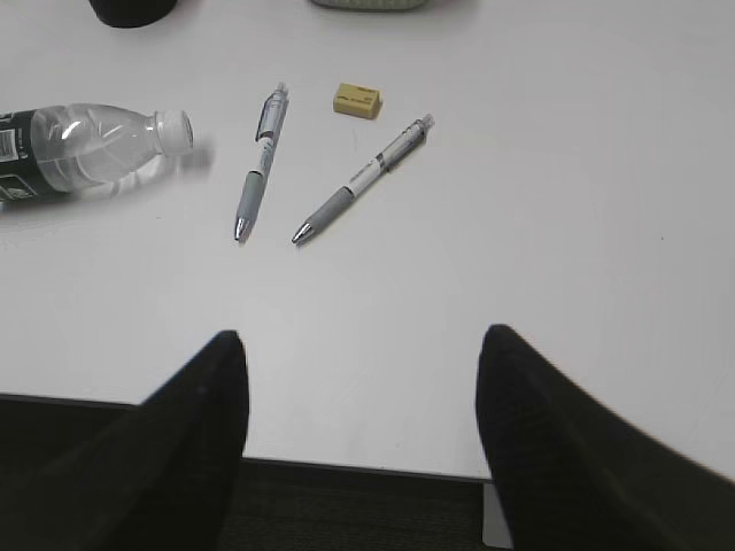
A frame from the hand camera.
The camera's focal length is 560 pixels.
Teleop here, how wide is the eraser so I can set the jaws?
2.3cm or so.
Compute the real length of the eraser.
3.5cm.
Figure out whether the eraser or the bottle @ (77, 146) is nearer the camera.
I'd say the bottle.
